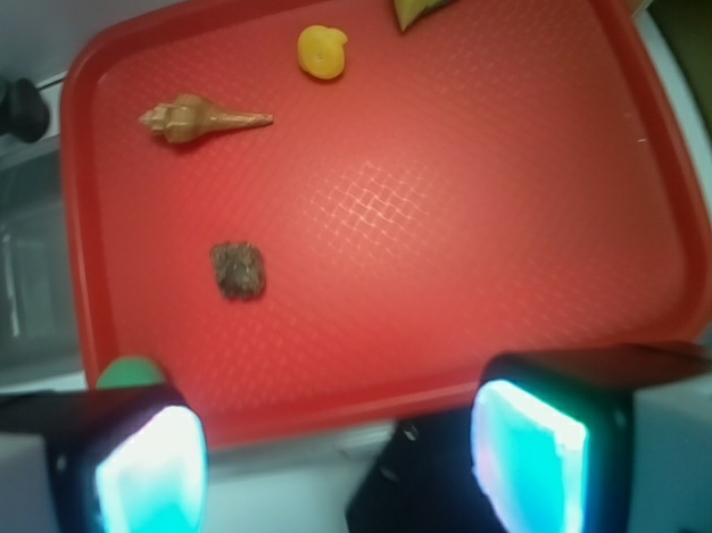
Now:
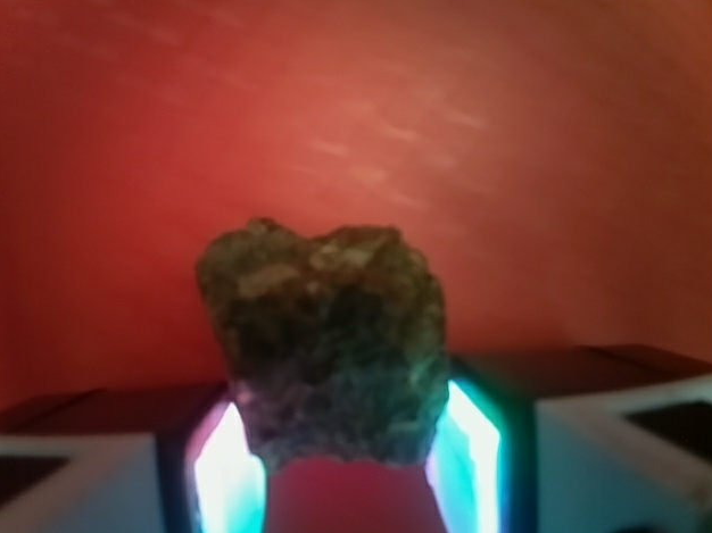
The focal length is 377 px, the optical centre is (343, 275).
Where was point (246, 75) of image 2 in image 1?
[234, 193]
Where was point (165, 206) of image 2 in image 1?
[209, 230]
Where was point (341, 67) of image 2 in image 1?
[261, 191]
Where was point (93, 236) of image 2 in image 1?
[187, 239]
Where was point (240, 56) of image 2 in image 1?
[232, 188]
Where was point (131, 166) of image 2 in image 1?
[200, 219]
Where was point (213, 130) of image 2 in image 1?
[224, 209]
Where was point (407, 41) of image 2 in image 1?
[280, 183]
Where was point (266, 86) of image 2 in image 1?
[239, 197]
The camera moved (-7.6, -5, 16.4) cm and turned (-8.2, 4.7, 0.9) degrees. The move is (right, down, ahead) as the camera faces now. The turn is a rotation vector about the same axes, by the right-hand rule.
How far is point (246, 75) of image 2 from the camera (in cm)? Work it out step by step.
Same point in image 1: (234, 193)
Lens distortion: small
Corrected for the turn = (234, 193) rotated by (8.2, -4.7, -0.9) degrees = (192, 133)
Shift in y = 133 − 75 = 58 px
Pixels from centre = 133 − 275 = -142 px
Depth = (focal length × move down − pixels from centre × move ahead) ÷ shift = (377 × (-5) − (-142) × 16.4) ÷ 58 = (-1885 − (-2328.8)) ÷ 58 = 443.8 ÷ 58 = 7.7 cm
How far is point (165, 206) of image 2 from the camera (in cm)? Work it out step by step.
Same point in image 1: (209, 230)
Lens distortion: small
Corrected for the turn = (209, 230) rotated by (8.2, -4.7, -0.9) degrees = (167, 174)
Shift in y = 174 − 206 = -32 px
Pixels from centre = 174 − 275 = -101 px
Depth = (focal length × move down − pixels from centre × move ahead) ÷ shift = (377 × (-5) − (-101) × 16.4) ÷ (-32) = (-1885 − (-1656.4)) ÷ (-32) = -228.6 ÷ (-32) = 7.1 cm
